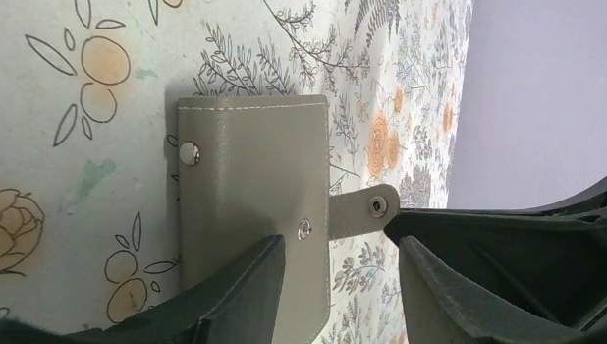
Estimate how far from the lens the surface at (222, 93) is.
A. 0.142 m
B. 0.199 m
A
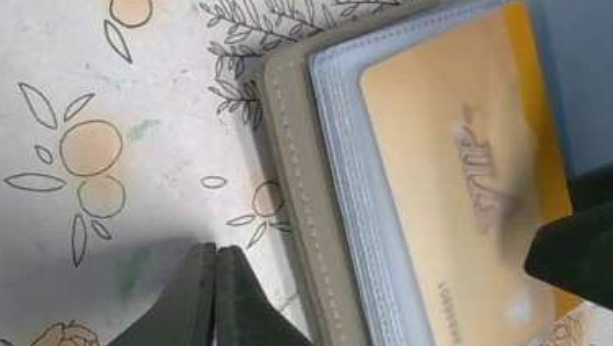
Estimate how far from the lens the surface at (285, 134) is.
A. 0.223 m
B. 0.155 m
B
